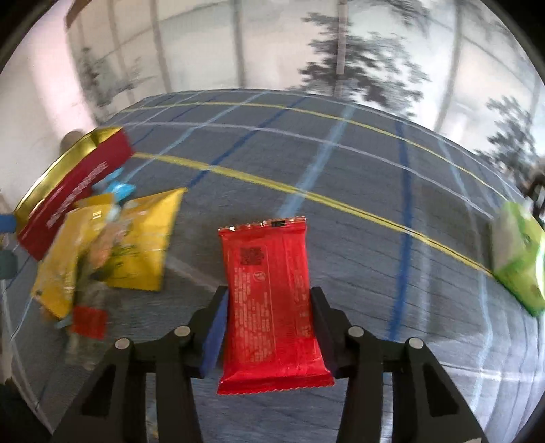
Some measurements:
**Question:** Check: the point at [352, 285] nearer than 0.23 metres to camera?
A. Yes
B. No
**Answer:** A

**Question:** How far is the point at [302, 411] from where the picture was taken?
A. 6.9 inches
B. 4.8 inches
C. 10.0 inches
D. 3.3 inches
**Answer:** D

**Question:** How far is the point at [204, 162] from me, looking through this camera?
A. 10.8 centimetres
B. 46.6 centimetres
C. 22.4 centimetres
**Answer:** C

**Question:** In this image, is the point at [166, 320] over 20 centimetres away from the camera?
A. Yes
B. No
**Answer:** B

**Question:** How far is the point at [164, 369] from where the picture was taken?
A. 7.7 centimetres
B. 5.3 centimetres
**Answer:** B

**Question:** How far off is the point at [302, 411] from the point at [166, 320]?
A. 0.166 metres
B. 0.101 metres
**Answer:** B

